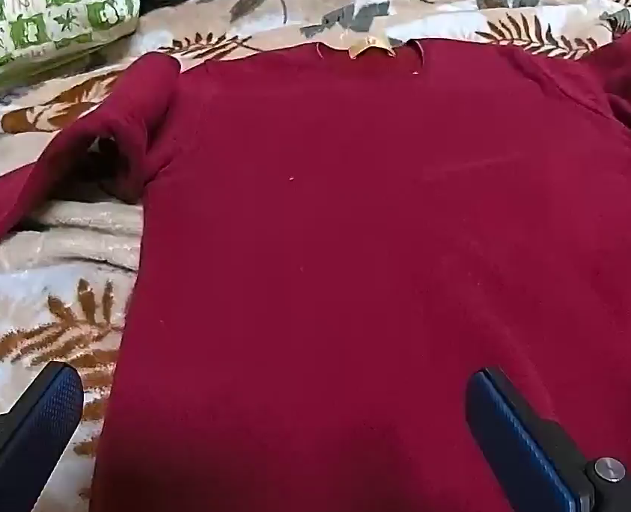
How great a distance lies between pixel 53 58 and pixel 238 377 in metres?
0.50

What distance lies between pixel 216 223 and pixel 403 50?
32.0 cm

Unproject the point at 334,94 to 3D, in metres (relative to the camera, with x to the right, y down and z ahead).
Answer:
(0.018, -0.141, 0.388)

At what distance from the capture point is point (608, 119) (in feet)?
1.12

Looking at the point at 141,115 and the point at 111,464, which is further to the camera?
the point at 141,115

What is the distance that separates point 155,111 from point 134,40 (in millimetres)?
350

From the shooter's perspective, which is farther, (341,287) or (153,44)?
(153,44)

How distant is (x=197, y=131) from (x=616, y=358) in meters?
0.33

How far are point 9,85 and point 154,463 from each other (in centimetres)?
52.6

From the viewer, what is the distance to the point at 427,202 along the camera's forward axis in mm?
277

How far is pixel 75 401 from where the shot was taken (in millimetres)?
108

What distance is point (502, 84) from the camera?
0.39 m

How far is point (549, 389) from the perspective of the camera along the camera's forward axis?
7.26 inches

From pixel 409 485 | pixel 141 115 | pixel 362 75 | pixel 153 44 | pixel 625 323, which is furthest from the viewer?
pixel 153 44

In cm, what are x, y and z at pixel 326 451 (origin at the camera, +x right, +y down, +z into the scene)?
(0.6, 7.8, 17.3)

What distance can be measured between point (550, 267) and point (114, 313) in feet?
0.79

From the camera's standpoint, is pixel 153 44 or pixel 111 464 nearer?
pixel 111 464

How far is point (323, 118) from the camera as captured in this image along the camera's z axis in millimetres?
359

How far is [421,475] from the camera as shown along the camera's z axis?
16.3 cm

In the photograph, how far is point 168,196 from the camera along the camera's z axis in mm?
296

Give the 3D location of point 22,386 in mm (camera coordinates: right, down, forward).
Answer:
(-151, 70, 200)

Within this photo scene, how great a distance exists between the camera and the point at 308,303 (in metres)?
0.23

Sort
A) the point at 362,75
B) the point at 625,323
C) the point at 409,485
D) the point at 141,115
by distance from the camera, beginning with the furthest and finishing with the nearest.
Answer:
1. the point at 362,75
2. the point at 141,115
3. the point at 625,323
4. the point at 409,485
